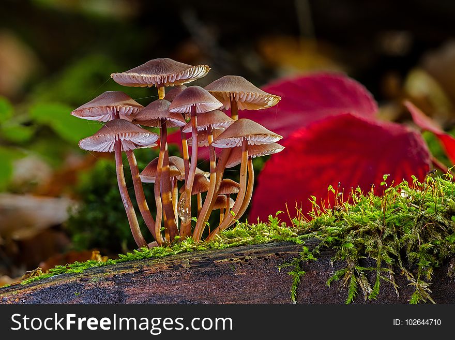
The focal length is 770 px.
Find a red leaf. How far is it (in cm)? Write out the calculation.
Location: (337, 162)
Opposite edges: (255, 188), (421, 138)
Span in pixels = √((421 - 255)² + (188 - 138)²) = 173 px
Real span ≈ 6.6 cm
Depth = focal length · real span / span in pixels = 770 · 6.6 / 173 = 29.4 cm
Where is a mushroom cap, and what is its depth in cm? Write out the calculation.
Location: (160, 73)
Opposite edges: (111, 77), (209, 69)
Span in pixels = √((209 - 111)² + (77 - 69)²) = 98 px
Real span ≈ 3.2 cm
Depth = focal length · real span / span in pixels = 770 · 3.2 / 98 = 25.1 cm
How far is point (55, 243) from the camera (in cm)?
42.1
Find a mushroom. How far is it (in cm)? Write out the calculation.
Location: (237, 101)
Opposite edges: (203, 222), (244, 78)
Span in pixels = √((244 - 203)² + (222 - 78)²) = 150 px
Real span ≈ 5.0 cm
Depth = focal length · real span / span in pixels = 770 · 5.0 / 150 = 25.7 cm
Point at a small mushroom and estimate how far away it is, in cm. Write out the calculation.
Location: (193, 106)
Opposite edges: (184, 236), (196, 86)
Span in pixels = √((196 - 184)² + (236 - 86)²) = 150 px
Real span ≈ 4.9 cm
Depth = focal length · real span / span in pixels = 770 · 4.9 / 150 = 25.2 cm
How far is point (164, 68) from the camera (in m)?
0.250
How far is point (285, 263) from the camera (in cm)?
24.5
